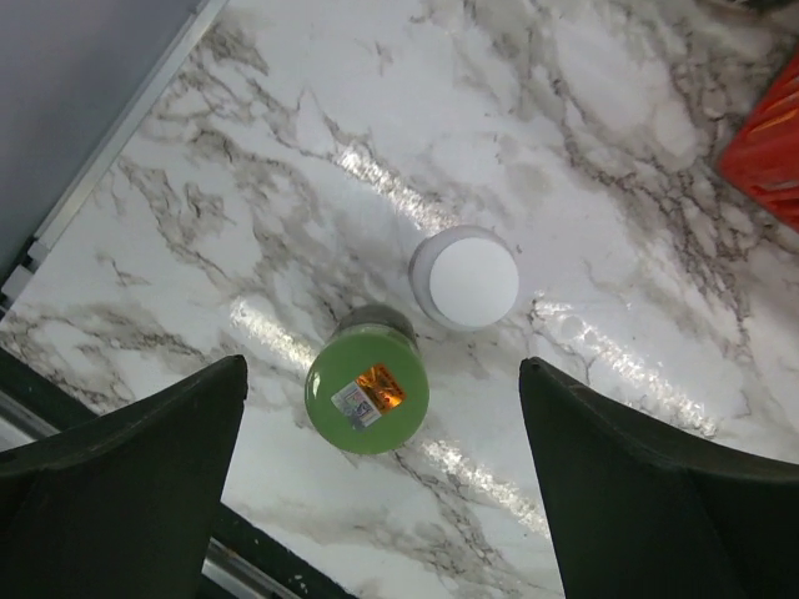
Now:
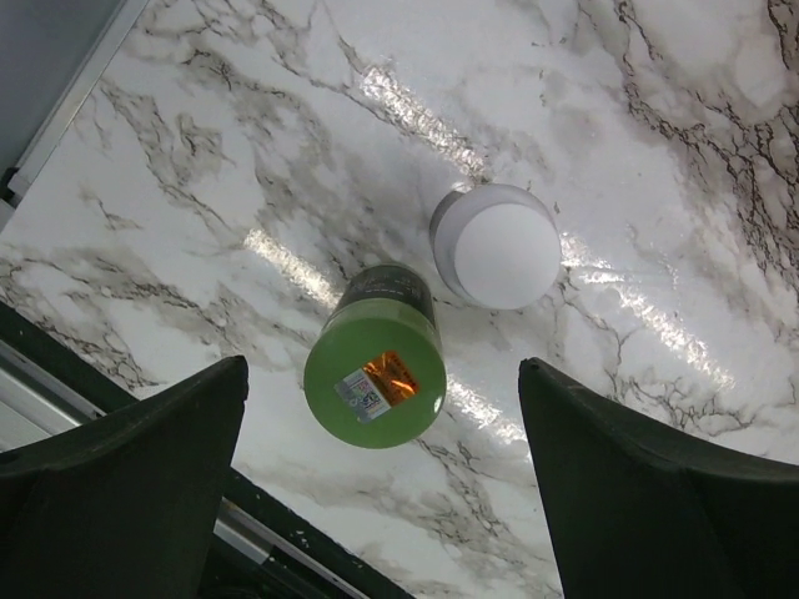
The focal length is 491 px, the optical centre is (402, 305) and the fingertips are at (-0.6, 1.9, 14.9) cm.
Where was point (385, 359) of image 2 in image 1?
[374, 372]
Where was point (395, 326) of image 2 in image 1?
[382, 342]
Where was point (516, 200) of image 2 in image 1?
[482, 236]
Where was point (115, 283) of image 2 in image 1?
[124, 335]
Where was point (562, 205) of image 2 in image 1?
[523, 246]
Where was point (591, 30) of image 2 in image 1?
[532, 102]
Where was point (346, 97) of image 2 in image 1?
[331, 164]
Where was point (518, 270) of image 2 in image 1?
[485, 291]
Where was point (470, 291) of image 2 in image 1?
[445, 311]
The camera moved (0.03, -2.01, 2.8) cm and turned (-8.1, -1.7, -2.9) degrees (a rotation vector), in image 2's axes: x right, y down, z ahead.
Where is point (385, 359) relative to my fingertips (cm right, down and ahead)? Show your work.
Match in image 1: (374, 372)
Lens distortion: small
Corrected for the turn = (374, 372) rotated by (8.1, 1.7, 2.9) degrees = (387, 301)
Parallax in y = 301 - 359 = -58 px
Pixels from centre = 301 - 305 = -4 px
Depth = (focal length · move down - pixels from centre · move ahead) / parallax = (491 · (-2.01) - (-4) · 2.8) / (-58) = (-986.91 - (-11.2)) / (-58) = -975.71 / (-58) = 16.8 cm
Right of the camera = (x - centre x) · depth / focal length = (385 - 402) · 16.8 / 491 = -0.6 cm
Down from the camera = (y - centre y) · depth / focal length = (359 - 305) · 16.8 / 491 = 1.8 cm
Offset = (right, down, depth) - fingertips = (-0.6, 1.8, 16.8) - (-0.6, 1.9, 14.9) = (0.0, -0.1, 1.9) cm
Is that point where the fingertips would close? maybe
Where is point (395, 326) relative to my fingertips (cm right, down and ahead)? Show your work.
Match in image 1: (382, 342)
Lens distortion: small
Corrected for the turn = (382, 342) rotated by (8.1, 1.7, 2.9) degrees = (397, 272)
Parallax in y = 272 - 326 = -54 px
Pixels from centre = 272 - 305 = -33 px
Depth = (focal length · move down - pixels from centre · move ahead) / parallax = (491 · (-2.01) - (-33) · 2.8) / (-54) = (-986.91 - (-92.4)) / (-54) = -894.51 / (-54) = 16.6 cm
Right of the camera = (x - centre x) · depth / focal length = (395 - 402) · 16.6 / 491 = -0.2 cm
Down from the camera = (y - centre y) · depth / focal length = (326 - 305) · 16.6 / 491 = 0.7 cm
Offset = (right, down, depth) - fingertips = (-0.2, 0.7, 16.6) - (-0.6, 1.9, 14.9) = (0.4, -1.2, 1.7) cm
Is that point where the fingertips would close? no
